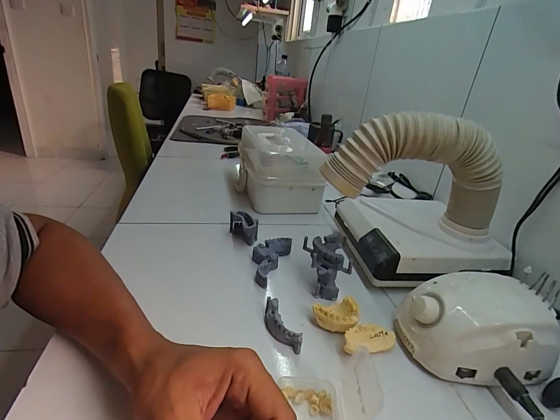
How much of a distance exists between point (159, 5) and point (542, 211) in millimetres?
1804

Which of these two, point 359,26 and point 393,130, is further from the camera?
point 359,26

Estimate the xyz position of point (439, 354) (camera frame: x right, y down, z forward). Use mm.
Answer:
(163, 147, 321)

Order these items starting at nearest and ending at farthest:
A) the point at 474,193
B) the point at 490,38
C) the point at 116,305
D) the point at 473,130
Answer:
the point at 116,305 < the point at 473,130 < the point at 474,193 < the point at 490,38

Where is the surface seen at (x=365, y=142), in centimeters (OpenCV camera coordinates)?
(10.5, -8.2, 38.3)

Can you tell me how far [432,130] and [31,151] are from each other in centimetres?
267.0

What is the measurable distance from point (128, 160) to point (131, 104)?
0.603 ft

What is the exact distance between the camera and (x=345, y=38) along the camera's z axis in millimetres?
1062

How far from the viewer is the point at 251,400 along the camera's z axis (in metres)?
0.22

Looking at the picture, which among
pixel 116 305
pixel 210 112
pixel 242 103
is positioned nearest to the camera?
pixel 116 305

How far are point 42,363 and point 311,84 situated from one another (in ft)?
4.26

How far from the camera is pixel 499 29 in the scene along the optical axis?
515 millimetres

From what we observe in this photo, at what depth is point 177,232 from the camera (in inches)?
22.17

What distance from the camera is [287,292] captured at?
441mm

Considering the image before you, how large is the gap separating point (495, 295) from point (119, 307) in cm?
38.4

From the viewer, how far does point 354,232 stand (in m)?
0.50

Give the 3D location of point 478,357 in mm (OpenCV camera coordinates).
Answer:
(196, 146, 311)

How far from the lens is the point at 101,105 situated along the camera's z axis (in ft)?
6.78

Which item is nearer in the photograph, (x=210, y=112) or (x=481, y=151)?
(x=481, y=151)

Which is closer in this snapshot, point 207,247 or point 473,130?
point 473,130

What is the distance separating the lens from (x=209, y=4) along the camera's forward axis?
4.742 feet

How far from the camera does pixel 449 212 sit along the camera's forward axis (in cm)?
46.5

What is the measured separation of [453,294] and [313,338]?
6.43 inches
